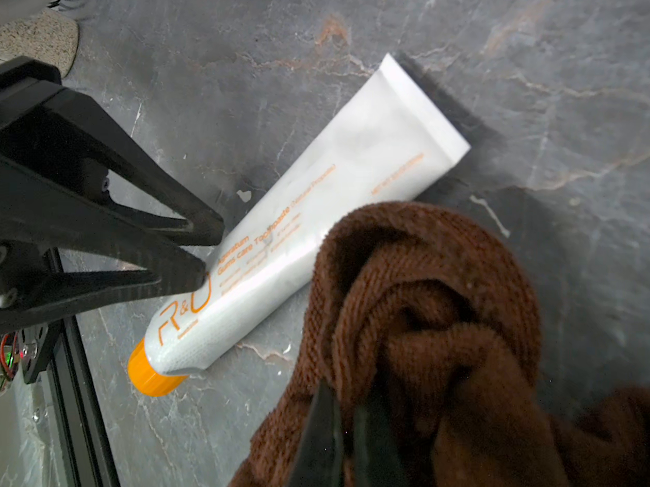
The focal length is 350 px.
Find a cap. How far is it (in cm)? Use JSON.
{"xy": [149, 369], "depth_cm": 14.8}
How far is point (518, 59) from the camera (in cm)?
10.5
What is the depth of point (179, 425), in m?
0.182
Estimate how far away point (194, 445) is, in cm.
17.3
